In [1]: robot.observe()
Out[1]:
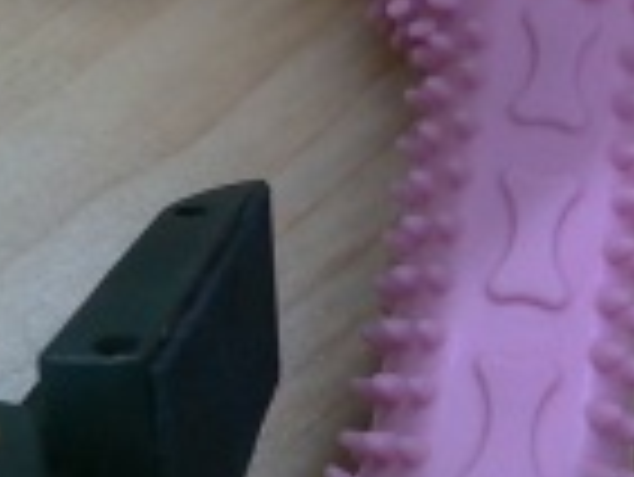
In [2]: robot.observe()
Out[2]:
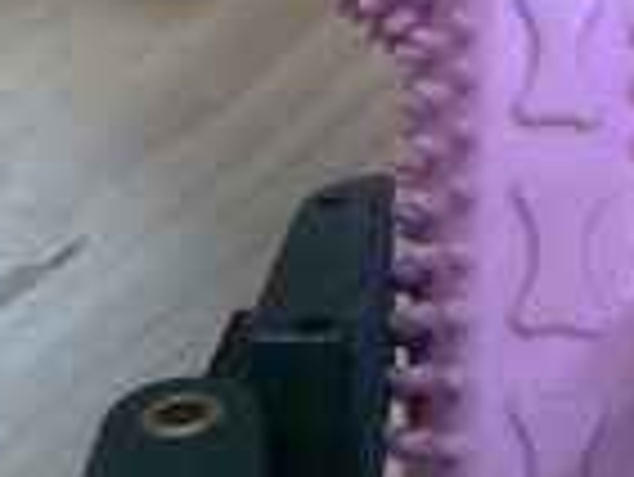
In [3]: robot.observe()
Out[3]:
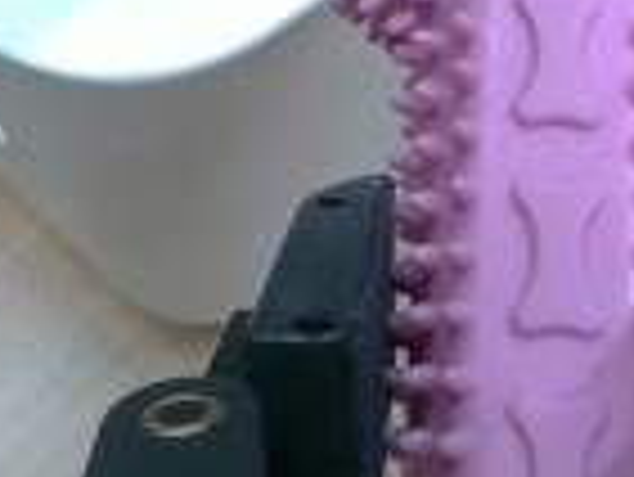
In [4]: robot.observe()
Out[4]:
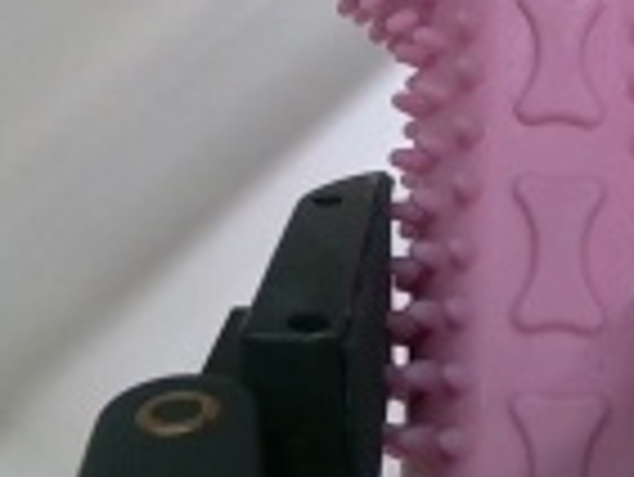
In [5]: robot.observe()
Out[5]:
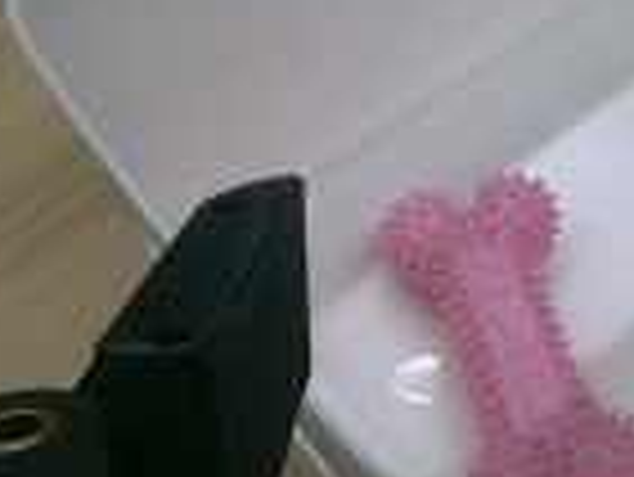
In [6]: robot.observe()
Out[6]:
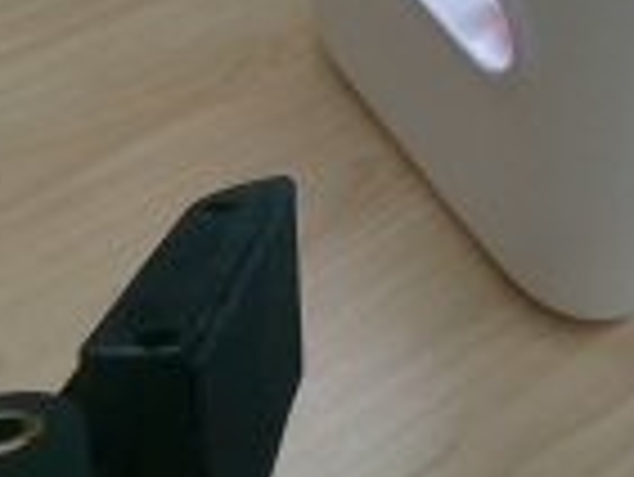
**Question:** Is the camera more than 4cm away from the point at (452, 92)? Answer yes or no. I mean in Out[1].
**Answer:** yes

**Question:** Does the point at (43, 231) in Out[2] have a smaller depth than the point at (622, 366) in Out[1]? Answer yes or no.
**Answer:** no

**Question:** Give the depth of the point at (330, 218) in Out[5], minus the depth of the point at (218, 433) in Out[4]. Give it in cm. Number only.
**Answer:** 27.2

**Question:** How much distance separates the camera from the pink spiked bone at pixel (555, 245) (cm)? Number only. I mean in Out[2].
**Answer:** 8.9

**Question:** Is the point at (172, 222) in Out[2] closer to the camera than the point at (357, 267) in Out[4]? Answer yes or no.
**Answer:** no

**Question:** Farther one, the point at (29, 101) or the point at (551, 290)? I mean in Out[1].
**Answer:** point at (29, 101)

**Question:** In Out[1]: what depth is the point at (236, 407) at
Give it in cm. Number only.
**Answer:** 8.5

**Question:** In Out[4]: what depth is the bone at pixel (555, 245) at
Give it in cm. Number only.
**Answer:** 8.8

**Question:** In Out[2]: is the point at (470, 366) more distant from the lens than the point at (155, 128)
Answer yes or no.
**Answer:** no

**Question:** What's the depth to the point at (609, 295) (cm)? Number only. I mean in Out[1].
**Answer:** 8.7

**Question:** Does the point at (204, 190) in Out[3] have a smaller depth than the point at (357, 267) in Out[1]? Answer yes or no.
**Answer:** no

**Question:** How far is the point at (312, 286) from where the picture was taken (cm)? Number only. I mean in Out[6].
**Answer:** 30.0

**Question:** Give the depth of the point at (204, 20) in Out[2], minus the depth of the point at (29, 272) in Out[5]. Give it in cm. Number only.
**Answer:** -14.0

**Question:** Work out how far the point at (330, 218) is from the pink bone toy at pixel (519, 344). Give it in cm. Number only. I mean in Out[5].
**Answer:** 8.9

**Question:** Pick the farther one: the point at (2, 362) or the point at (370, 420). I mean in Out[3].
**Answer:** point at (2, 362)

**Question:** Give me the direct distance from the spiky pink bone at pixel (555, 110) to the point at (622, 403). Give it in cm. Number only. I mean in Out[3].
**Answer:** 3.0

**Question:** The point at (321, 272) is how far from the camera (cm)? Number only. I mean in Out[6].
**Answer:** 30.2

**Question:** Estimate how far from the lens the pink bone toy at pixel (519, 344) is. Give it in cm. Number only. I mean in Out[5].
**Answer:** 27.9

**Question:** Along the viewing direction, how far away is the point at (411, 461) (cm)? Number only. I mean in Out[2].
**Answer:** 8.5

